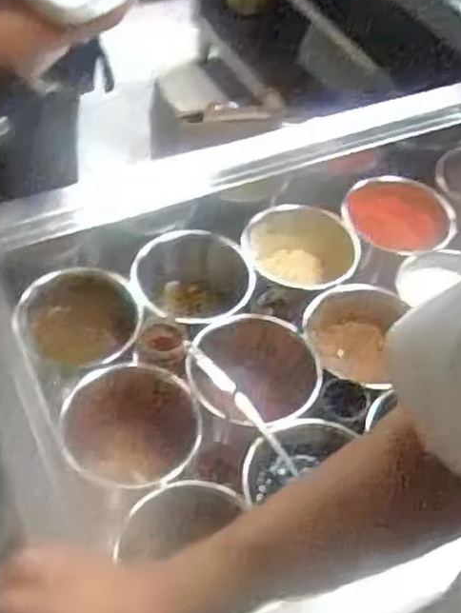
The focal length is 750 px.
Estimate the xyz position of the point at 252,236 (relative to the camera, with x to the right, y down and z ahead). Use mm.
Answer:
(32, -101, 1080)

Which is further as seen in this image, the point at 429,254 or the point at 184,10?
the point at 184,10

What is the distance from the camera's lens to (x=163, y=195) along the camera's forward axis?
1.007 m

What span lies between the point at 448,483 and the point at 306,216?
671mm

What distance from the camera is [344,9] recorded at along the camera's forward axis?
172.3 centimetres

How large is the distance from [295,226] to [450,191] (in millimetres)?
258

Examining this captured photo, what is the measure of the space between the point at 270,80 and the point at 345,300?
1487 mm

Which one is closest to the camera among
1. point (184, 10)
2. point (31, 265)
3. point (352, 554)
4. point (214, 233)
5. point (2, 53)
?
point (352, 554)

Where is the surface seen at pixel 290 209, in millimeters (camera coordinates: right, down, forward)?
(85, -140, 1086)

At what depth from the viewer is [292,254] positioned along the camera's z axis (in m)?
1.108

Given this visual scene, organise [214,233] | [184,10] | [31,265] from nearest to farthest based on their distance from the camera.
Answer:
[31,265]
[214,233]
[184,10]

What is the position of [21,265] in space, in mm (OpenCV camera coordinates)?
(-265, -53, 933)

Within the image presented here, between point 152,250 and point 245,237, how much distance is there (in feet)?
0.465

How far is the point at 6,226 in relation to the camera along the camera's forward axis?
0.914m

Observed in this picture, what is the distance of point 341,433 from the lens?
2.848ft

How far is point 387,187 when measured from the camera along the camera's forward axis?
3.751 feet

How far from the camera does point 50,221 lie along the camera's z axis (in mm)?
944

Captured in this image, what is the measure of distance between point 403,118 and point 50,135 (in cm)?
52.6

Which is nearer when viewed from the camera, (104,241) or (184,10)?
(104,241)

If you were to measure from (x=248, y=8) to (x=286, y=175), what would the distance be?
3.988 feet

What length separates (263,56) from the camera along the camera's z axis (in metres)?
2.252

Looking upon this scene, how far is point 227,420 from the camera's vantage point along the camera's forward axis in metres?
0.858

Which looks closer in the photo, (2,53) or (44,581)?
(44,581)
